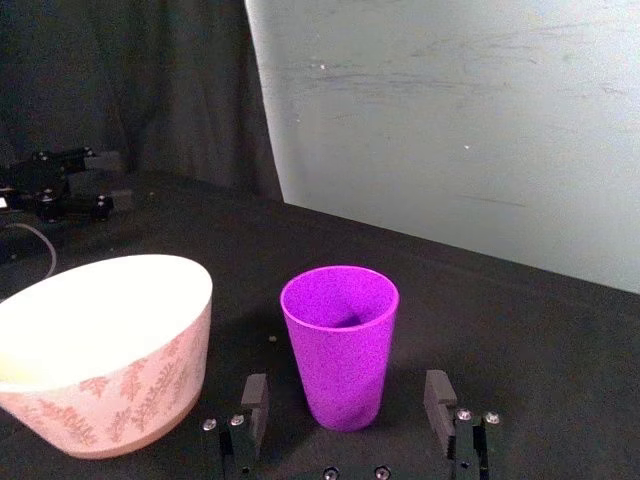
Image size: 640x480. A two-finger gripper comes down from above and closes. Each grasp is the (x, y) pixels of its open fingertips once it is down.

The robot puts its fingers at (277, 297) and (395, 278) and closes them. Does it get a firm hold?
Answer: No

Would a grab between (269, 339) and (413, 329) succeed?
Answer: Yes

